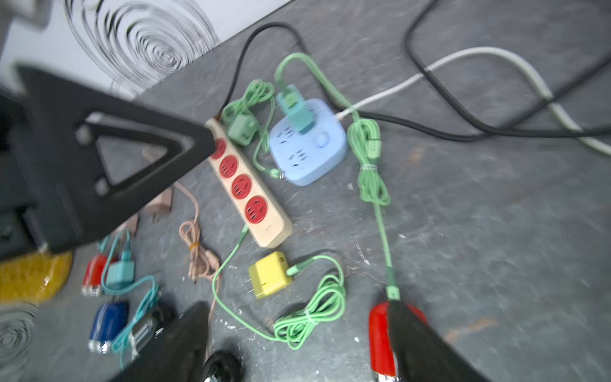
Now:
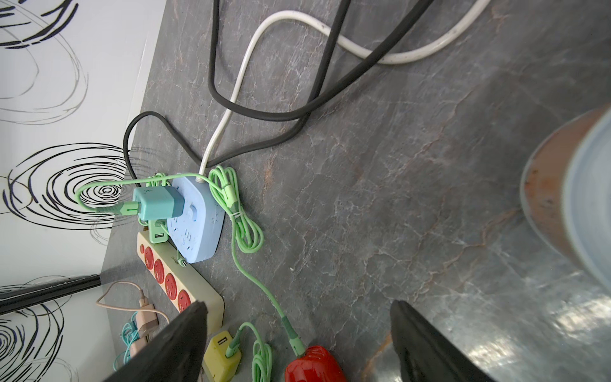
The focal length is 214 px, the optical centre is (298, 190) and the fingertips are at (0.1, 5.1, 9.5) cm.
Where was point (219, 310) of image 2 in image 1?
[287, 233]
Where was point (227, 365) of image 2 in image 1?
[286, 281]
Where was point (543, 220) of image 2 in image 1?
out of view
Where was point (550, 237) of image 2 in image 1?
out of view
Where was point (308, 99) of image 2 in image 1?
[500, 126]
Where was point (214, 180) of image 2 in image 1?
[361, 128]
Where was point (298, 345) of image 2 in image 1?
[397, 294]
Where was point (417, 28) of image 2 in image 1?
out of view
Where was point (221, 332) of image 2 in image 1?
[281, 252]
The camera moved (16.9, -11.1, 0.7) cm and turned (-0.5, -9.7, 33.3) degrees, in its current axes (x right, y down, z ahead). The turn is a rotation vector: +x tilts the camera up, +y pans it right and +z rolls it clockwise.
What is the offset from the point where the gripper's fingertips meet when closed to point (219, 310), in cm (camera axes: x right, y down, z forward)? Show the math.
Match in image 1: (287, 233)
Lens distortion: small
With the camera's turn undone = (287, 233) rotated by (0.5, 9.7, -33.3) degrees = (347, 220)
Shift in x = 347 − 219 = 128 px
Pixels from centre = 347 − 298 = 49 px
Depth = (focal length × move right − pixels from centre × move ahead) / shift = (214 × 16.9 − 49 × 0.7) / 128 = (3616.6 − 34.3) / 128 = 3582.3 / 128 = 28.0 cm
Right of the camera ≈ -10.4 cm
Down from the camera ≈ 14.7 cm
From the fingertips = (right, down, depth) − fingertips = (-10.4, 14.7, 28.0) − (0.1, 5.1, 9.5) = (-10.5, 9.6, 18.5) cm
Between the fingers? no
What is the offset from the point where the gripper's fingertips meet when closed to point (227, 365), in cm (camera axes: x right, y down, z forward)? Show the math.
Match in image 1: (286, 281)
Lens distortion: small
With the camera's turn undone = (286, 281) rotated by (0.5, 9.7, -33.3) degrees = (373, 262)
Shift in x = 373 − 227 = 146 px
Pixels from centre = 373 − 298 = 75 px
Depth = (focal length × move right − pixels from centre × move ahead) / shift = (214 × 16.9 − 75 × 0.7) / 146 = (3616.6 − 52.5) / 146 = 3564.1 / 146 = 24.4 cm
Right of the camera ≈ -8.1 cm
Down from the camera ≈ 18.7 cm
From the fingertips = (right, down, depth) − fingertips = (-8.1, 18.7, 24.4) − (0.1, 5.1, 9.5) = (-8.2, 13.6, 14.9) cm
Between the fingers? no
